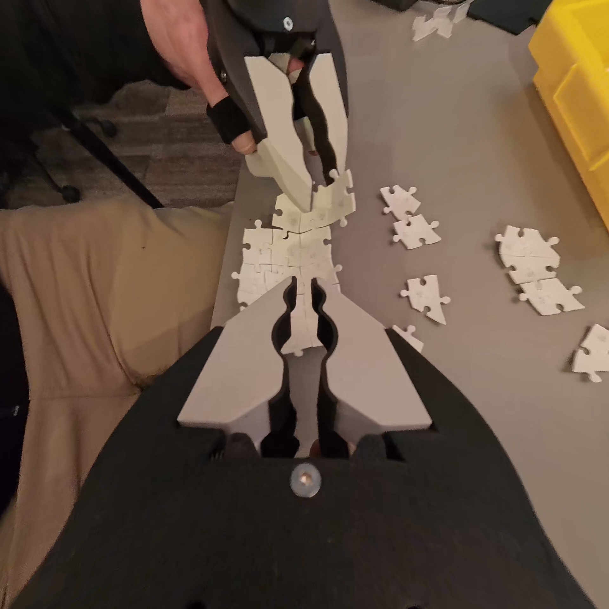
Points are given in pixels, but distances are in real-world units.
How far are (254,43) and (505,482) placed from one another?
0.731 ft

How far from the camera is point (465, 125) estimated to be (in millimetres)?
246

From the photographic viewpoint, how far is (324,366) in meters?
0.080

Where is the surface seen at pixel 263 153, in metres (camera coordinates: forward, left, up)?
(0.172, 0.027, 0.102)

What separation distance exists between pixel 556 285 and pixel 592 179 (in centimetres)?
9.5

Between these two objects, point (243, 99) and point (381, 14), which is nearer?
point (243, 99)

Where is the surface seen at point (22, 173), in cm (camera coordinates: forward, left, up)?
(129.2, 142.4, 66.3)

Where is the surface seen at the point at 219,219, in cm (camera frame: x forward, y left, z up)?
(31.7, 10.6, 10.5)

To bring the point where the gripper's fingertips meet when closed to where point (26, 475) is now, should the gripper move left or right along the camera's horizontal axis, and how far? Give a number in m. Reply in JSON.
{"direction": "left", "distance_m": 0.216}

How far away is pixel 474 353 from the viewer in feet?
0.616

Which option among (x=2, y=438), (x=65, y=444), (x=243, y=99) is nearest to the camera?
(x=243, y=99)

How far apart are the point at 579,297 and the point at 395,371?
211mm

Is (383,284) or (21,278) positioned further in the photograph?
(21,278)

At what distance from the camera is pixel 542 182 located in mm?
220

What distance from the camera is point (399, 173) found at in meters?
0.239

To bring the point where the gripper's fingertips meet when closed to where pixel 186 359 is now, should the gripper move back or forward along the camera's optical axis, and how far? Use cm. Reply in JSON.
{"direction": "back", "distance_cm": 7.2}

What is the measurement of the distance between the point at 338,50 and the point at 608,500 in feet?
1.114

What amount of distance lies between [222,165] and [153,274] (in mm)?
1092

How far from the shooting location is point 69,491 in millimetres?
209

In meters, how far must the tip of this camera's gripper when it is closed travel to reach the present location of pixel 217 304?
0.105

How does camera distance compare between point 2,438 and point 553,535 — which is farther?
point 2,438

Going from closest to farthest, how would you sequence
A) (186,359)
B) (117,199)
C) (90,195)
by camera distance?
(186,359) < (117,199) < (90,195)

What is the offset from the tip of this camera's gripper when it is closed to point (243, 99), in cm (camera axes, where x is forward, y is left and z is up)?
(-0.3, 3.6, 10.5)

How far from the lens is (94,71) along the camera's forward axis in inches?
8.02

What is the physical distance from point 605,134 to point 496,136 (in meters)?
0.078

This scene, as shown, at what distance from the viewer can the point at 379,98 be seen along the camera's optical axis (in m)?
0.269

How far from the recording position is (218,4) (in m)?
0.136
